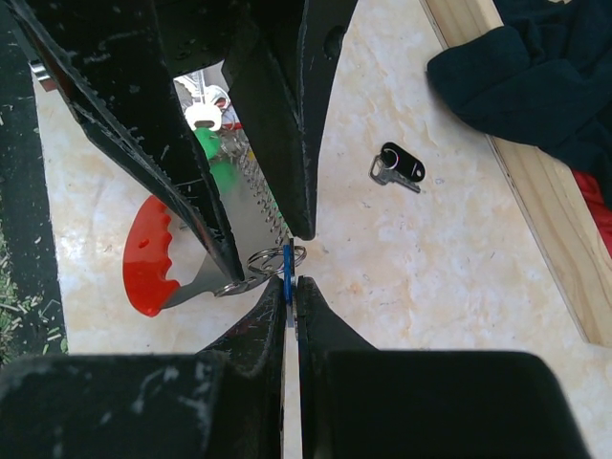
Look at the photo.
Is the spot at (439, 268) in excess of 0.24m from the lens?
Yes.
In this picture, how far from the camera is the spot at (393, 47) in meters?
0.338m, roughly.
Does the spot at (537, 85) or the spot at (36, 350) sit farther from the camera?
The more distant is the spot at (537, 85).
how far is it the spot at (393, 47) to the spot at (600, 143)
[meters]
Roughly 0.197m.
